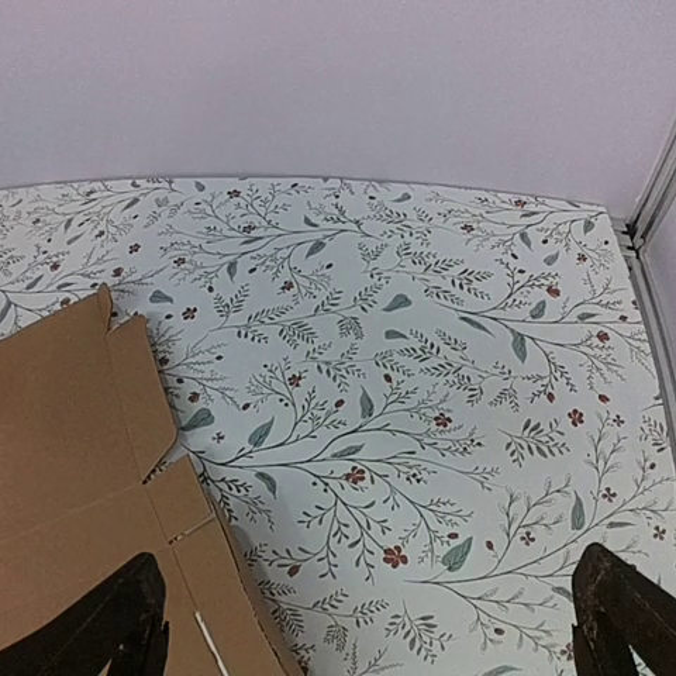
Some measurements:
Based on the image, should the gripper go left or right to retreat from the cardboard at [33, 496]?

right

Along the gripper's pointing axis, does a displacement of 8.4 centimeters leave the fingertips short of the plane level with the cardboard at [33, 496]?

yes

